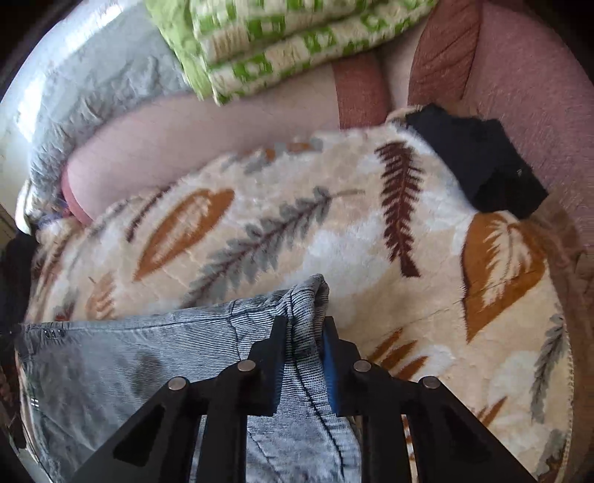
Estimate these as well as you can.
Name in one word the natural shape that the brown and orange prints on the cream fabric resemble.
Leaf

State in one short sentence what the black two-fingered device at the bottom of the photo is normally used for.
It is used for gripping and picking up objects.

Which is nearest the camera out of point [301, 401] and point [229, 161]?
Point [301, 401] is closest.

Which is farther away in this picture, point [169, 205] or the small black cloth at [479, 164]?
Point [169, 205] is further.

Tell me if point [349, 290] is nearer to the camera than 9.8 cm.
No

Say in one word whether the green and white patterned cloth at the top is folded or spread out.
Folded

